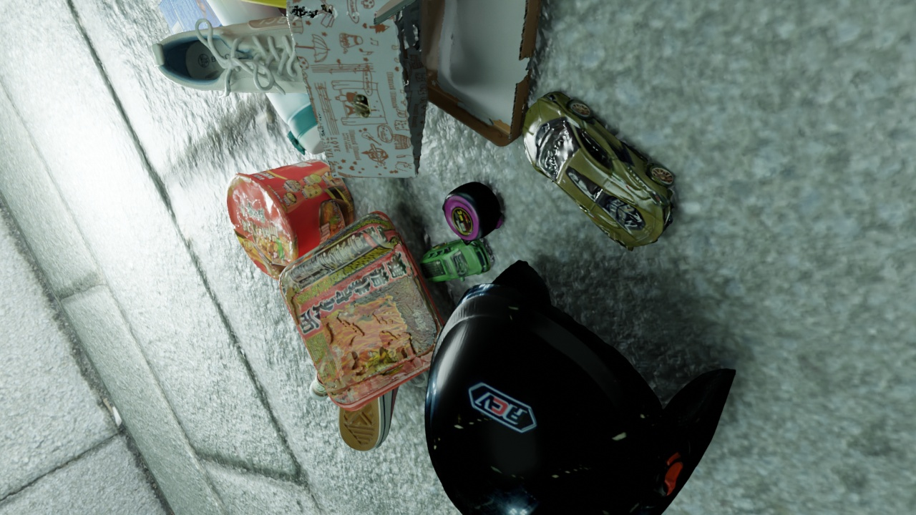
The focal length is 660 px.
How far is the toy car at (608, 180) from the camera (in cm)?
54.5
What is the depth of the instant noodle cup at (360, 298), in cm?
75.5
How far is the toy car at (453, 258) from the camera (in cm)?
71.4
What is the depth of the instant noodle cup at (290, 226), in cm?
82.5
